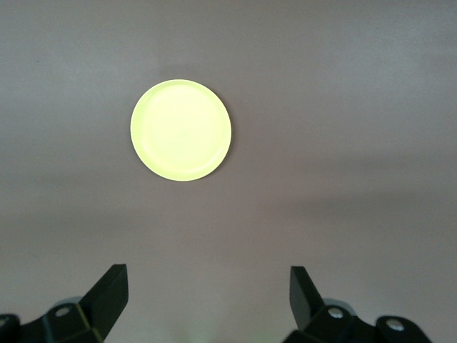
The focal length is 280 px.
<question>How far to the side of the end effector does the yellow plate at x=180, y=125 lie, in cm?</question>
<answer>Left: 7.9 centimeters.</answer>
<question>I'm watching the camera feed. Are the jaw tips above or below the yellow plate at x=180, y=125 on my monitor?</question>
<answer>Below.</answer>
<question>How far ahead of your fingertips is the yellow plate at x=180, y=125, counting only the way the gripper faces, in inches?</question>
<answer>14.3 inches.</answer>
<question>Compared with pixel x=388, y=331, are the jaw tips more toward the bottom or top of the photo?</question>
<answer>Top.</answer>
